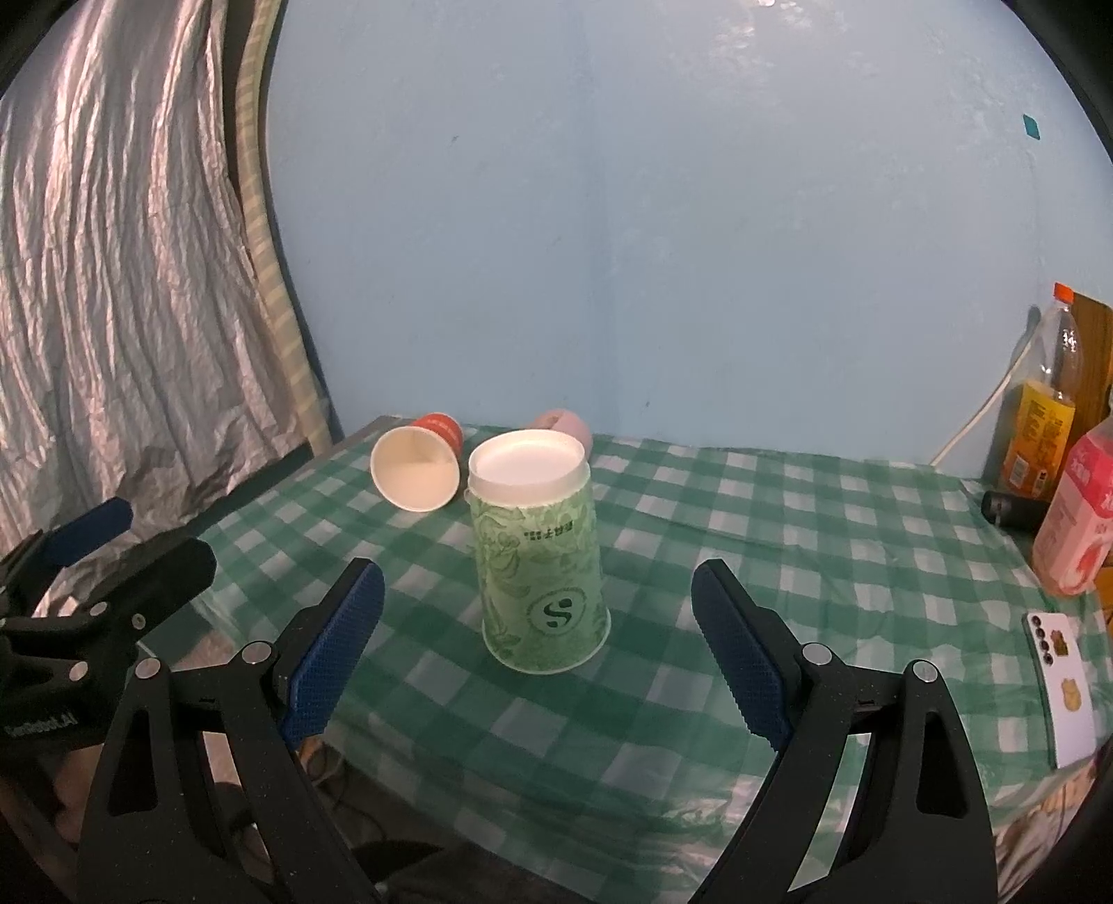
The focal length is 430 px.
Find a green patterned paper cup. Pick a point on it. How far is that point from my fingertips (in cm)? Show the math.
Where the fingertips would meet: pixel (543, 570), depth ≈ 12.9 cm
Green patterned paper cup: pixel (540, 556), depth ≈ 20.5 cm
Forward = object depth - fingertip depth = 20.5 - 12.9 = 7.6 cm
Right of the fingertips ≈ -0.1 cm
Down from the fingertips ≈ 1.4 cm
Straight-line distance = sqrt(forward^2 + right^2 + down^2) = sqrt(7.6^2 + (-0.1)^2 + 1.4^2) = 7.7 cm
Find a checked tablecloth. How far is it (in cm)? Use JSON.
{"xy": [801, 556], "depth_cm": 30.0}
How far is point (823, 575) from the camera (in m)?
0.275
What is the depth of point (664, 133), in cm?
33.8
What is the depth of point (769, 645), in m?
0.072
